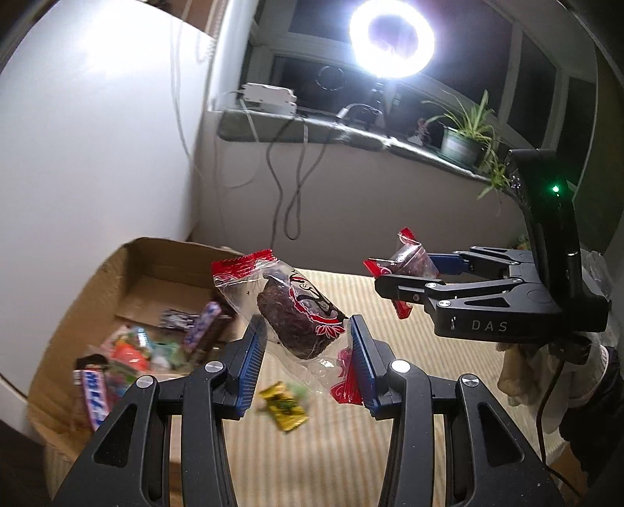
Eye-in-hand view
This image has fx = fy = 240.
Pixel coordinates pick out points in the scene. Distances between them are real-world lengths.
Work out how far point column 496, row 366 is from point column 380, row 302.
9.1 in
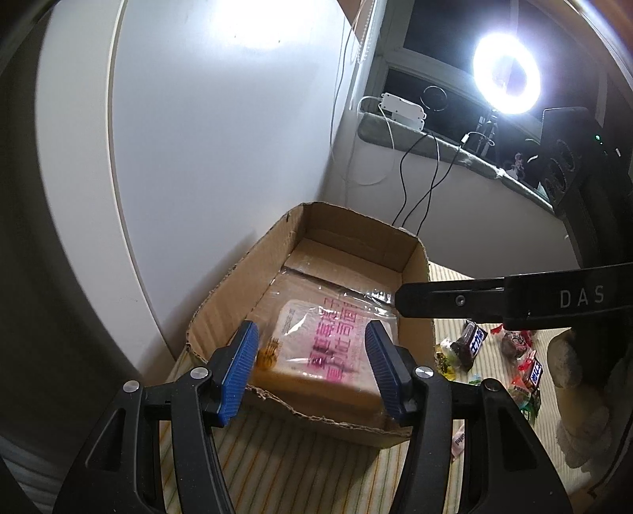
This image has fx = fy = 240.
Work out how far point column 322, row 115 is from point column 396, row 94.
43.0 in
